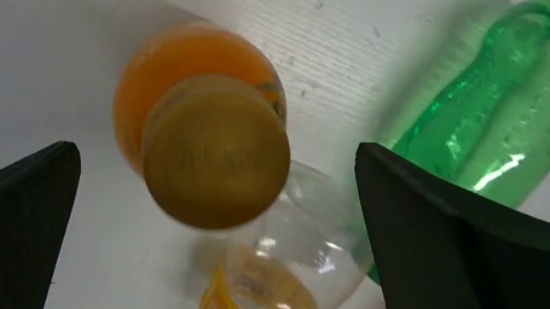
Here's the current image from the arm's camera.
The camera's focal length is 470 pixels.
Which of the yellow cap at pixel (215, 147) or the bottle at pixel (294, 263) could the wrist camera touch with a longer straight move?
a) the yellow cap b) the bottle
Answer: b) the bottle
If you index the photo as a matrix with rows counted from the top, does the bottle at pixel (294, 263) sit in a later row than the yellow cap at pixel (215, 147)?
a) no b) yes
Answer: b) yes
